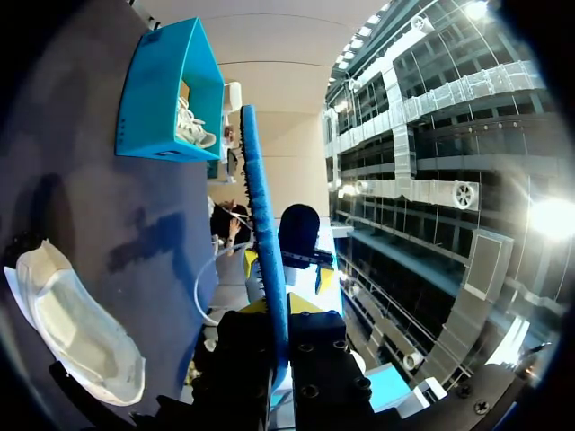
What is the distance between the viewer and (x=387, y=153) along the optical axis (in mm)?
4737

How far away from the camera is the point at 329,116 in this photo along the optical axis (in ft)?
21.674

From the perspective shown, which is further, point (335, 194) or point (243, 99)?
point (335, 194)

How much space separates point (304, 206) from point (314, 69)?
88.67 inches

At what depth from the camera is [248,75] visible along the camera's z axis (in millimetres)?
1810

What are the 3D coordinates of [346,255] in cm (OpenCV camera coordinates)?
(239.6, 138.9, 714.7)

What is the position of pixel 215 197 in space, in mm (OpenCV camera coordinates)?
(-855, -270, 2196)

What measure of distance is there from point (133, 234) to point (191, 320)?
0.419 metres

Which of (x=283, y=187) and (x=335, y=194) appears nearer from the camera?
(x=283, y=187)

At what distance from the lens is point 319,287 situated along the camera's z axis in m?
0.221

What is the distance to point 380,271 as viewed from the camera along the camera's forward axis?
17.654 ft

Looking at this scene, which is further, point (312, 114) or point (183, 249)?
point (312, 114)

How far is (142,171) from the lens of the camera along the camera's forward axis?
0.336 m

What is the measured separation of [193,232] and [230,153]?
1.272 metres

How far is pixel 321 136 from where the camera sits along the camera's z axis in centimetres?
245.0

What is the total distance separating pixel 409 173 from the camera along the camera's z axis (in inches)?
148.80

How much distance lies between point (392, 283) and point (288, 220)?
5.809 m
